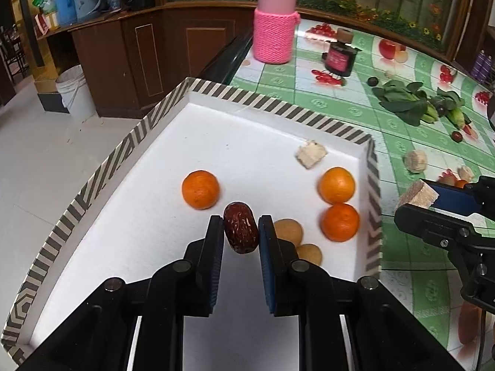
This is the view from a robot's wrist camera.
Q: If the camera were focused on the pale sugarcane chunk, would switching to the dark red date mean focusing nearer?
A: Yes.
Q: If this scene were split into depth-ordered layers for compositing, would the layer for the pale sugarcane chunk sit below the layer for the dark red date?
A: Yes.
